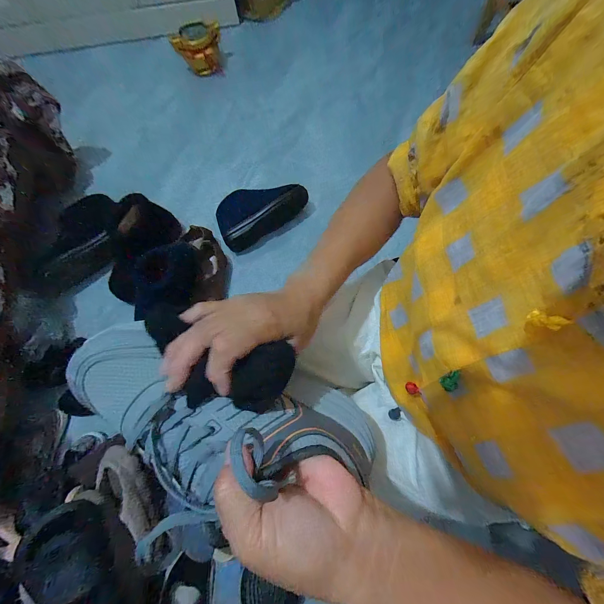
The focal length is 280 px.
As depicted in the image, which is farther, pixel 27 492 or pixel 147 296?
pixel 147 296

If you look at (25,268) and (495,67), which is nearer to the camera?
(495,67)

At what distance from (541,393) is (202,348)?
22.8 centimetres

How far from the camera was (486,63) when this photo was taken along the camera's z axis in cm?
21.0

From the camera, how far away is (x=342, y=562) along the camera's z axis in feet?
0.480

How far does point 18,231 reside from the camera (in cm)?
69.7

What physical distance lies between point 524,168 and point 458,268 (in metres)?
0.078

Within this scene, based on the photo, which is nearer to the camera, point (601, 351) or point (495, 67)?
point (601, 351)

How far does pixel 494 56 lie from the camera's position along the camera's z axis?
0.678ft

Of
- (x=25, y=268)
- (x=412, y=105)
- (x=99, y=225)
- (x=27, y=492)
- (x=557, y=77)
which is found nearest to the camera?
(x=557, y=77)

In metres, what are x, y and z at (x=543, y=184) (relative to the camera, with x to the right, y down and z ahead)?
(0.148, -0.072, 0.169)

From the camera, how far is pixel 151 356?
0.227 metres

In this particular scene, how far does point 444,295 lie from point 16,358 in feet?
2.995

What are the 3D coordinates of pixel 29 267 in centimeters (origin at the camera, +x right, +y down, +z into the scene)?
(-70.3, -8.8, 71.0)

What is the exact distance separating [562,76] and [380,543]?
0.296 m

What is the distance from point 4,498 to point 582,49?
3.409ft

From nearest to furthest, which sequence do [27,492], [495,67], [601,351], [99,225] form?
[601,351]
[495,67]
[27,492]
[99,225]

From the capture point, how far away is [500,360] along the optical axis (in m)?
0.195

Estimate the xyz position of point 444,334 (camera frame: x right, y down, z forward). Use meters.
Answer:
(0.124, 0.028, 0.240)

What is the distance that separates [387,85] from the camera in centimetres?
100.7

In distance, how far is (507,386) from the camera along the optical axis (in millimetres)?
191

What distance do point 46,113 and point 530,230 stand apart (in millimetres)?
1243

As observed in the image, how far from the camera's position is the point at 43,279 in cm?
72.7
